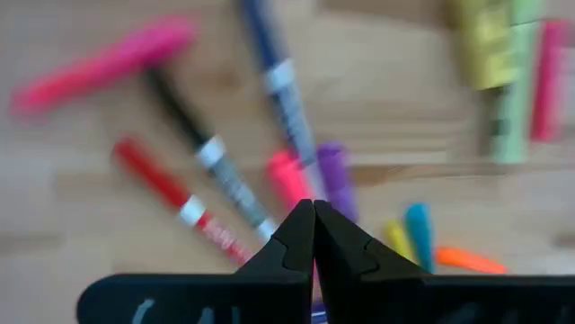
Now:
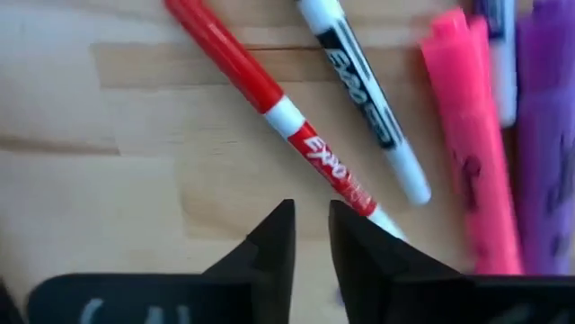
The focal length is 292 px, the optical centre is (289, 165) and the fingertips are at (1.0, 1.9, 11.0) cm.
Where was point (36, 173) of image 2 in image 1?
out of view
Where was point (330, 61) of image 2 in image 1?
[217, 177]
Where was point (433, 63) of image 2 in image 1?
[276, 179]
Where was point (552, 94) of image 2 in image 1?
[338, 192]
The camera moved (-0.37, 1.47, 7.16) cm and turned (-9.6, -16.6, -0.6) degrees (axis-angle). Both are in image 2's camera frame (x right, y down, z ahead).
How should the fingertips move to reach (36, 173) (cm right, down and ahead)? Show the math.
Match in image 1: out of view, so can't triangulate
Depth ≈ 13.7 cm
Right of the camera ≈ -12.1 cm
Down from the camera ≈ 0.4 cm
Offset = (right, down, depth) - fingertips = (-12.1, 0.4, 13.7) - (1.0, 1.9, 11.0) = (-13.1, -1.5, 2.7) cm
Between the fingers? no
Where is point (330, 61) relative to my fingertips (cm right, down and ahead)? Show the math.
Match in image 1: (217, 177)
Lens distortion: small
With the camera's turn undone = (217, 177) rotated by (9.6, 16.6, 0.6) degrees = (303, 128)
Shift in y = 128 - 61 = 67 px
Pixels from centre = 128 - 165 = -37 px
Depth = (focal length · move down - pixels from centre · move ahead) / shift = (292 · 1.47 - (-37) · 7.16) / 67 = (429.24 - (-264.92)) / 67 = 694.16 / 67 = 10.4 cm
Right of the camera = (x - centre x) · depth / focal length = (330 - 289) · 10.4 / 292 = 1.5 cm
Down from the camera = (y - centre y) · depth / focal length = (61 - 165) · 10.4 / 292 = -3.7 cm
Offset = (right, down, depth) - fingertips = (1.5, -3.7, 10.4) - (1.0, 1.9, 11.0) = (0.5, -5.6, -0.6) cm
Between the fingers? no
